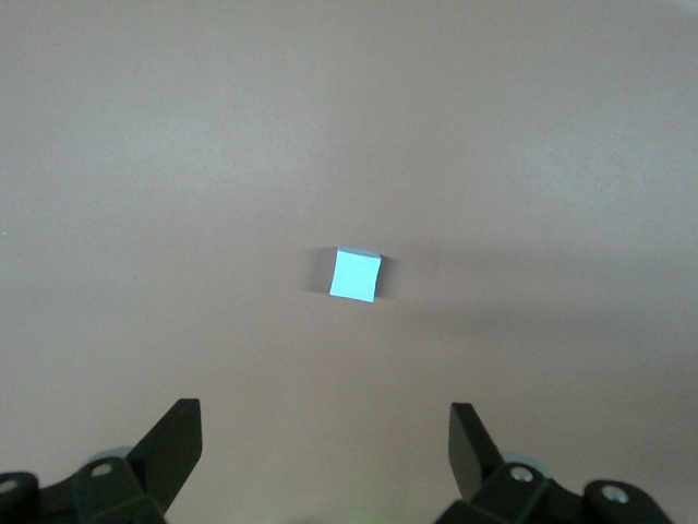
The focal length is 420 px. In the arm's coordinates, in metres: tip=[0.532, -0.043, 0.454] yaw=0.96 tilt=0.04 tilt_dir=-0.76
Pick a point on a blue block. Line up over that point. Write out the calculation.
Blue block: pixel (356, 274)
Going straight down, the gripper lands at: (346, 275)
Gap right in the image ≈ 0.012 m
Gap up in the image ≈ 0.002 m
Image right, in the arm's axes = (cos(yaw), sin(yaw)) = (cos(0.96), sin(0.96)) = (0.574, 0.819)
Image up, in the arm's axes = (-sin(yaw), cos(yaw)) = (-0.819, 0.574)
Move = gap right · image right + gap up · image up = 0.012 · (0.574, 0.819) + 0.002 · (-0.819, 0.574) = (0.005, 0.011) m
Target = tip + move = (0.532, -0.043) + (0.005, 0.011) = (0.537, -0.032) m
Distance to move = √(0.005² + 0.011²) = 0.012 m
Lined up to begin with (within 0.02 m)? 0.012 < 0.02, so yes
